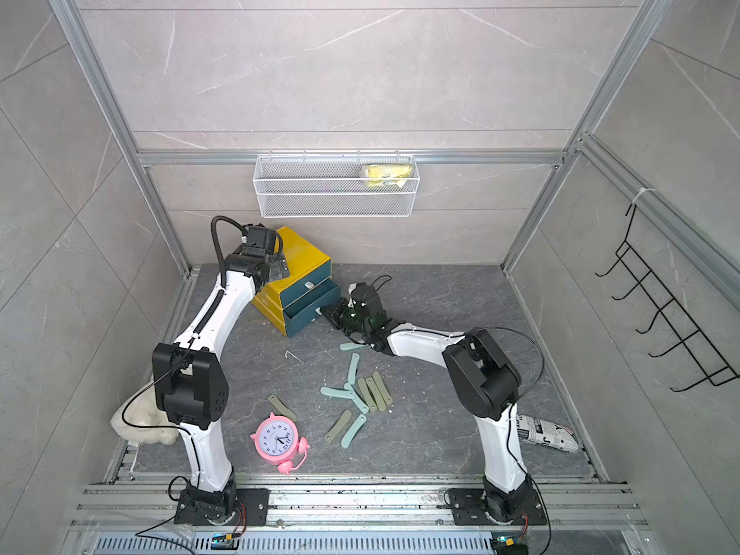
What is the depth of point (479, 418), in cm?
56.5
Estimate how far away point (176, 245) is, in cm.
116.7
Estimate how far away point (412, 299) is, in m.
1.14
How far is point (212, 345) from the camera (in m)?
0.51
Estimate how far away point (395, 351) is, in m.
0.73
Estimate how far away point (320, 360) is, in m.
0.99
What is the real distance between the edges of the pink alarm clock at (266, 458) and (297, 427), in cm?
9.9
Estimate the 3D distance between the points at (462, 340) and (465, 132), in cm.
61.0
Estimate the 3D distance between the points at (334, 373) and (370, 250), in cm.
47.9
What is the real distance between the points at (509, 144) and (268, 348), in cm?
89.4
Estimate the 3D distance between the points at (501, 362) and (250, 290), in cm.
45.8
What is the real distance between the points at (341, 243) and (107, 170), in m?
0.71
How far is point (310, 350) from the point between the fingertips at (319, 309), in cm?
13.6
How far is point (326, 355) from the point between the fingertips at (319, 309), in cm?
14.5
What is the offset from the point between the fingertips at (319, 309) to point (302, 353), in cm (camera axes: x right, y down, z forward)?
-5.2, 13.4, 3.8
